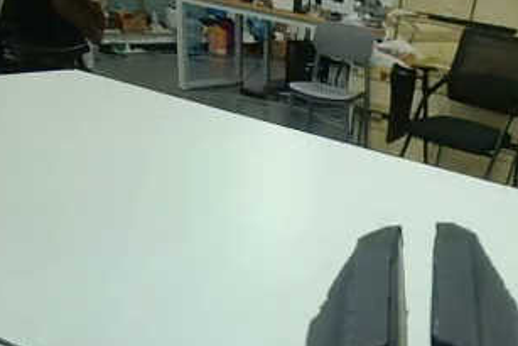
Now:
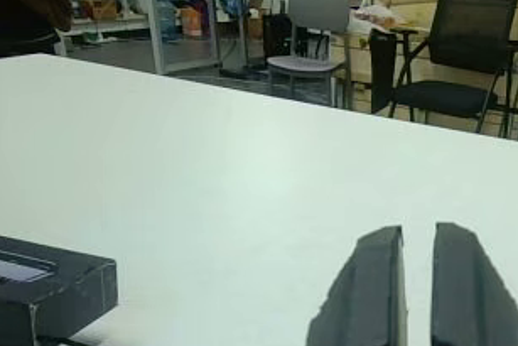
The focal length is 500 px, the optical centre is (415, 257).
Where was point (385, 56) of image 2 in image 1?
[404, 90]
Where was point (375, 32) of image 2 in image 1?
[396, 67]
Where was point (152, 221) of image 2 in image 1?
[180, 256]
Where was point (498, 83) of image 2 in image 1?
[513, 124]
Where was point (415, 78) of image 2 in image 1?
[432, 113]
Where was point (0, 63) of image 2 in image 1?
[36, 77]
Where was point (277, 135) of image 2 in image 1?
[302, 173]
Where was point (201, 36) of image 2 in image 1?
[226, 55]
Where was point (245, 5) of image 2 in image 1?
[271, 29]
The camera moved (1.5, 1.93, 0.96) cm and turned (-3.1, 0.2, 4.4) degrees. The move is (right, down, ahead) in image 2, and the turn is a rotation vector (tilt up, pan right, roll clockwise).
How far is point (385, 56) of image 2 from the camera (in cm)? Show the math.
Same point in image 1: (404, 90)
Lens distortion: small
Corrected for the turn = (404, 90) rotated by (3.1, -0.2, -4.4) degrees = (388, 61)
Shift in y = 61 - 56 = 5 px, too small to triangulate
Depth by eye: about 244.1 cm
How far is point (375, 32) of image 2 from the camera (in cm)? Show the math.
Same point in image 1: (396, 67)
Lens distortion: small
Corrected for the turn = (396, 67) rotated by (3.1, -0.2, -4.4) degrees = (378, 37)
Shift in y = 37 - 32 = 5 px, too small to triangulate
Depth by eye: about 241.8 cm
